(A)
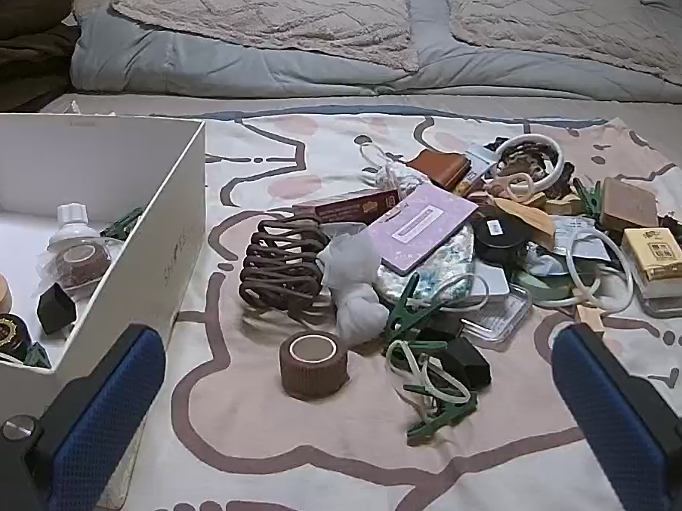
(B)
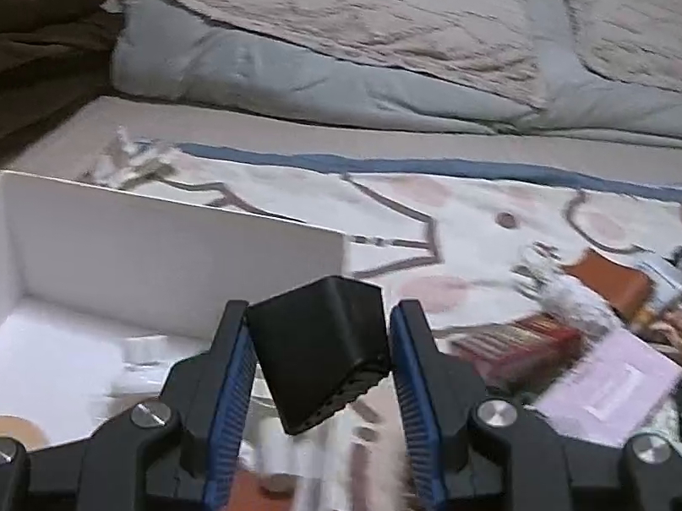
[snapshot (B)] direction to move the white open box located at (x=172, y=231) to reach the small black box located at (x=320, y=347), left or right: right
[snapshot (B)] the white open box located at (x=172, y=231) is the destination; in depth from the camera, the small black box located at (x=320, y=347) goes farther
